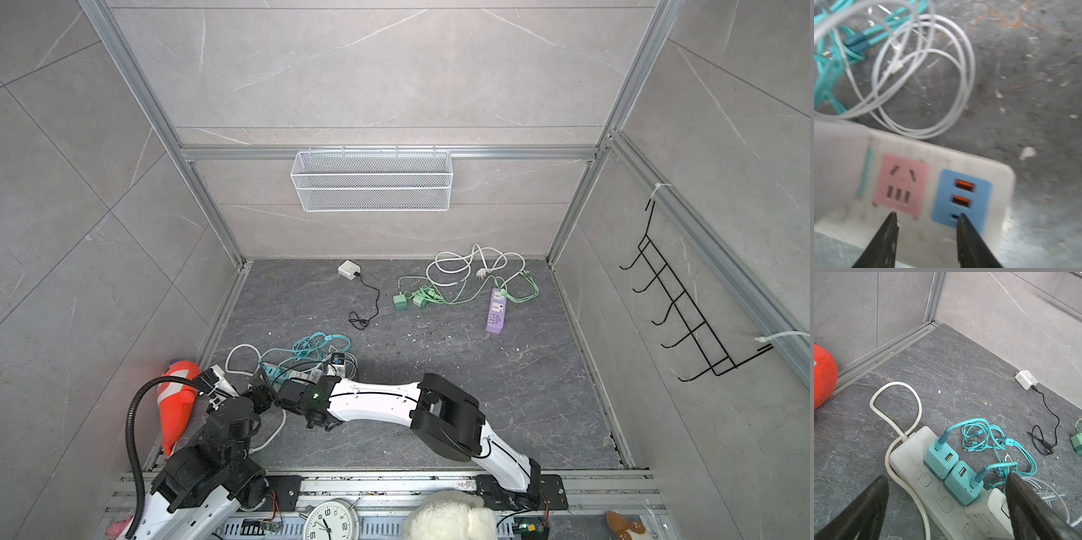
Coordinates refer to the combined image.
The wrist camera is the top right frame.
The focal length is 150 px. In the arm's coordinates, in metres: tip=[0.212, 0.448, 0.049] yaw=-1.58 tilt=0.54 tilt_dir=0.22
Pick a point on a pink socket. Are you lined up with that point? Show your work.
Pink socket: pixel (901, 183)
Where the gripper would land: (928, 214)
Error right in the picture ≈ -0.019 m
Error up in the picture ≈ 0.020 m
Picture right, in the arm's axes = (cos(yaw), sin(yaw)) = (cos(-1.58), sin(-1.58)) = (-0.009, -1.000)
Picture up, in the arm's axes = (-sin(yaw), cos(yaw)) = (1.000, -0.009)
Move = error right × picture right + error up × picture up = -0.019 × (-0.009, -1.000) + 0.020 × (1.000, -0.009) = (0.020, 0.019) m
New position = tip + move = (0.212, 0.448) + (0.020, 0.019) = (0.232, 0.467) m
Distance to move = √(0.020² + 0.019²) = 0.028 m
Lined up (within 0.02 m)? 0.028 ≥ 0.02, so no
